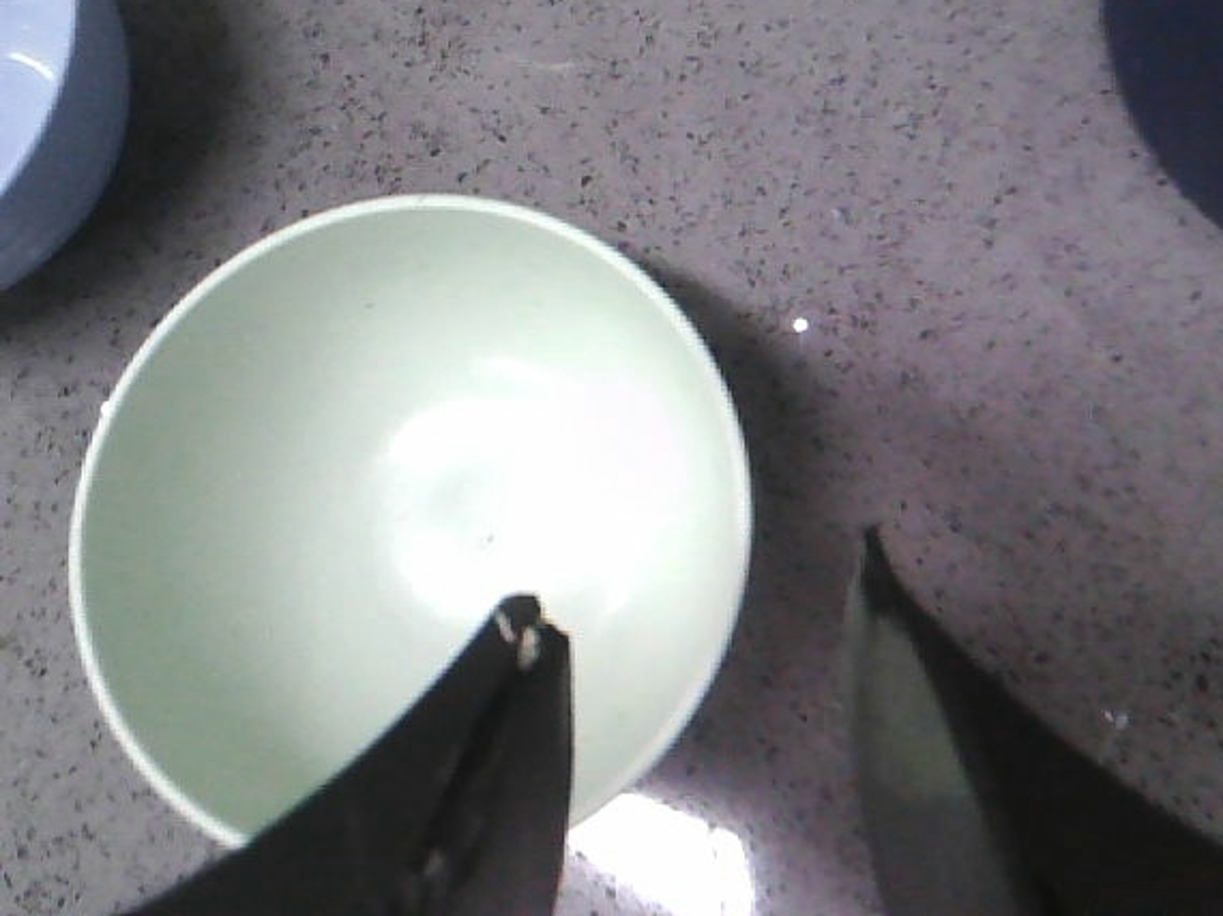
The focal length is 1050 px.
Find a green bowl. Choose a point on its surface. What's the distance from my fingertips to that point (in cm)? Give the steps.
Where the fingertips would meet: pixel (700, 663), depth ≈ 11.7 cm
Green bowl: pixel (410, 509), depth ≈ 25.1 cm
Ahead = object depth - fingertip depth = 25.1 - 11.7 = 13.4 cm
Right of the fingertips ≈ -6.8 cm
Down from the fingertips ≈ -0.1 cm
Total distance = √(ahead² + right² + down²) = √(13.4² + (-6.8)² + (-0.1)²) = 15.0 cm
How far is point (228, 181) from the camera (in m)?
0.280
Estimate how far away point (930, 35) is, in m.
0.272
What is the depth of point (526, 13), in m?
0.286
